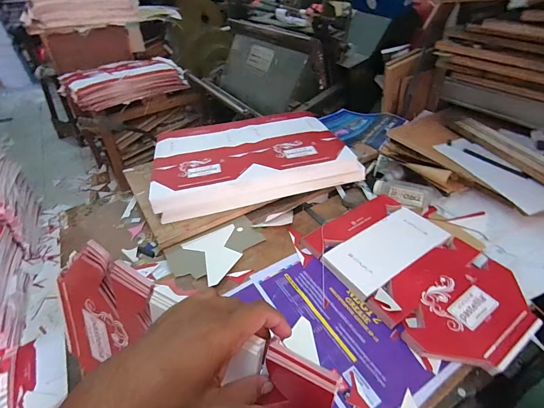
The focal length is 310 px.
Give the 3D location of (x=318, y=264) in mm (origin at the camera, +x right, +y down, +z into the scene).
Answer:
(97, 127, 647)

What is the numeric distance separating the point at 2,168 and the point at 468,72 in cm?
226.0

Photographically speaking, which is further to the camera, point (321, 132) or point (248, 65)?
point (248, 65)

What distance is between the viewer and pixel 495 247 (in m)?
0.681

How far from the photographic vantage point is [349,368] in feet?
1.624

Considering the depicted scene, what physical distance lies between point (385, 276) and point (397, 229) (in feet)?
0.456

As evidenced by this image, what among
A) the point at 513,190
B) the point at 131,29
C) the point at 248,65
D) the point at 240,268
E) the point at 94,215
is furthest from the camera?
the point at 131,29

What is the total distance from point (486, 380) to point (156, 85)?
1.975 m

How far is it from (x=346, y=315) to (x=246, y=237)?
284 millimetres

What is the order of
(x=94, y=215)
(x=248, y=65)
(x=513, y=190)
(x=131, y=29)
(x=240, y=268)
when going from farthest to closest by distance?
(x=131, y=29) > (x=248, y=65) > (x=94, y=215) > (x=513, y=190) > (x=240, y=268)

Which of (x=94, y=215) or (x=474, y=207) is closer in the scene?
(x=474, y=207)

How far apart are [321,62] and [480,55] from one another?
61.3 centimetres

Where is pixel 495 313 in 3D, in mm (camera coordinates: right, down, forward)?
(386, 189, 535)

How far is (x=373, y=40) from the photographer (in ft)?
4.375

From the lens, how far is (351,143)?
107.9 centimetres

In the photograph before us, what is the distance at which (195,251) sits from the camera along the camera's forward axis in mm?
704

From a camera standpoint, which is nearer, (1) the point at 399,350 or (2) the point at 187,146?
(1) the point at 399,350

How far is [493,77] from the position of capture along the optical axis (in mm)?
838

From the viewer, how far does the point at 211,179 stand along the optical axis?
80.5 centimetres

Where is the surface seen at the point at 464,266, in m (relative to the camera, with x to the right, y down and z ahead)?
(0.386, 0.126, 0.622)

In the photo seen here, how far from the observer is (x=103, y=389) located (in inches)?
7.98

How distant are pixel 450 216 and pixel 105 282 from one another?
0.751m

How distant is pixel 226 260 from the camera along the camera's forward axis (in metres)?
0.669
